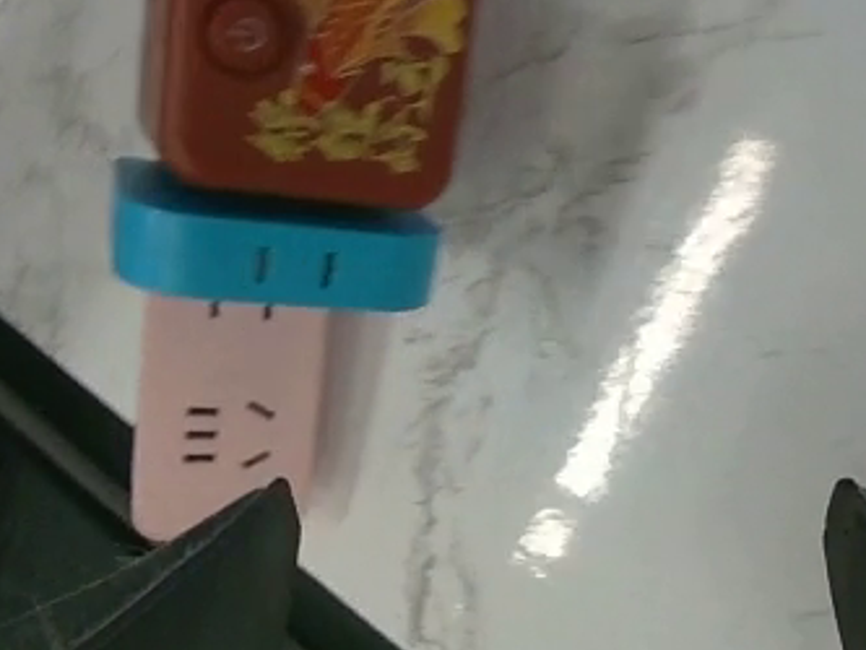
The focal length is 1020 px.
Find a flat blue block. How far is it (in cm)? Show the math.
Pixel: (274, 245)
Edges: (112, 218), (431, 282)
Size in the image = sqrt((431 - 112)**2 + (282 - 218)**2) = 325 px
Real size ~ 6.2 cm
Distance = focal length * real size / size in the image = 1020 * 6.2 / 325 = 19.5 cm
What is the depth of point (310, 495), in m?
0.29
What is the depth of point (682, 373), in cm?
24.6
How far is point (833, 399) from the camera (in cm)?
23.2
